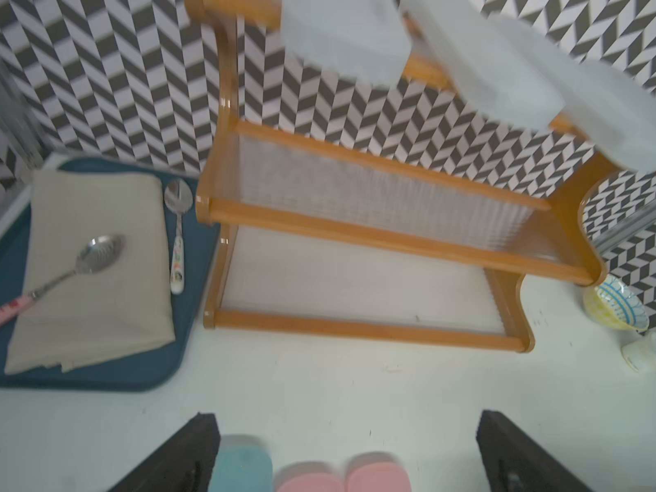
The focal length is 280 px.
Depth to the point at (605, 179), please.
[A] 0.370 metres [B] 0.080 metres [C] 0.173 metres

A

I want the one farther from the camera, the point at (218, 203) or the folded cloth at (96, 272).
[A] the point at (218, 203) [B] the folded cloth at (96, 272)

B

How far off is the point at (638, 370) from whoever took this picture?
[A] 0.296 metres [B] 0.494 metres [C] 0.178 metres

B

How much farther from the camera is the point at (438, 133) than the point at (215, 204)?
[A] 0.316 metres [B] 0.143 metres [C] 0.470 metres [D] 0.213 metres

D

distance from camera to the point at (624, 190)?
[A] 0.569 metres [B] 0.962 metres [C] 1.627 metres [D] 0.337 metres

A

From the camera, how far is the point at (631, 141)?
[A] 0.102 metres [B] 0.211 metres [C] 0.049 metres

B

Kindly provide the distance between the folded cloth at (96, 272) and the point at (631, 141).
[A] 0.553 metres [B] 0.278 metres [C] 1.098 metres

A

